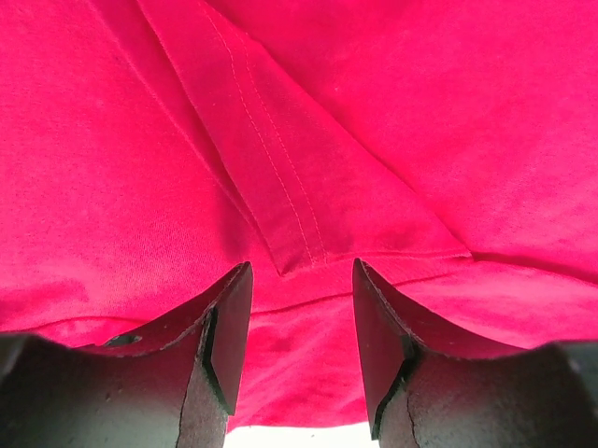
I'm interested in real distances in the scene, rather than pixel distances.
The vector from pixel <320, 373> to pixel <424, 133> has a length of 14 cm.
The range from the camera to pixel <402, 224> is 15 cm.
Pixel <320, 373> is at a depth of 20 cm.
Relative to the camera, pixel <477, 211> is deeper than pixel <424, 133> by 2 cm.
Measured point to point, pixel <477, 211> and pixel <5, 106> are 18 cm apart.
From the camera's viewpoint, the closer of pixel <494, 241> and pixel <179, 130> is pixel <179, 130>.
